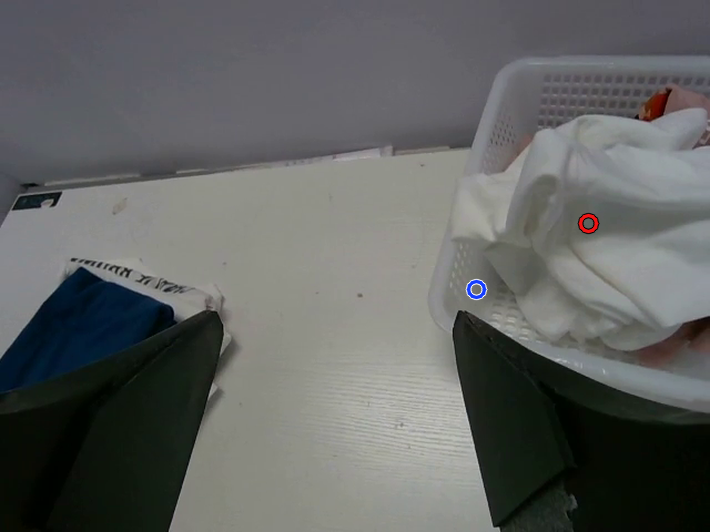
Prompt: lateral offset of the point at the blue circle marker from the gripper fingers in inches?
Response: Right 5.2 inches.

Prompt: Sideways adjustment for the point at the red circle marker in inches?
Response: Right 7.4 inches.

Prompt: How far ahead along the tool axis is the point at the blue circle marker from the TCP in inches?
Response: 7.5 inches.

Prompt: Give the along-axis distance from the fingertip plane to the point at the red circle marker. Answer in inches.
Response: 6.5 inches.

